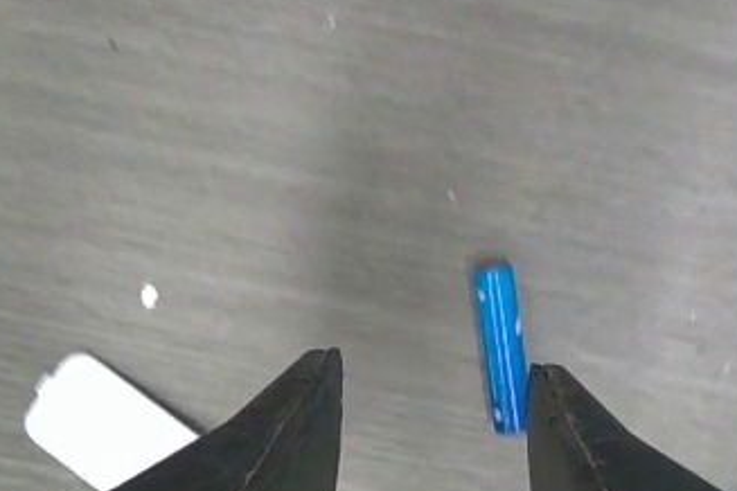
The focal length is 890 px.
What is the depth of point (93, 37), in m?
0.218
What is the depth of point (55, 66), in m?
0.219
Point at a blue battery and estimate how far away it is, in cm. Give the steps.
Position in the image: (499, 345)
Opposite edges: (493, 265), (512, 433)
Apparent size = √((512 − 493)² + (433 − 265)²) = 169 px
Physical size ≈ 4.4 cm
Distance = focal length × physical size / apparent size = 890 × 4.4 / 169 = 23.2 cm
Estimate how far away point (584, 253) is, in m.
0.226
